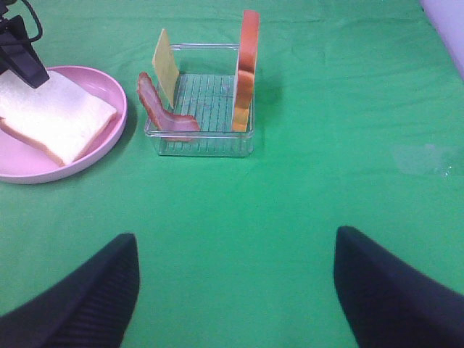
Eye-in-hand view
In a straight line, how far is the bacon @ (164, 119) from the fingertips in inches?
Roughly 15.3 in.
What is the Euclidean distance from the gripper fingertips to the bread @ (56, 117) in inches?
Roughly 17.2 in.
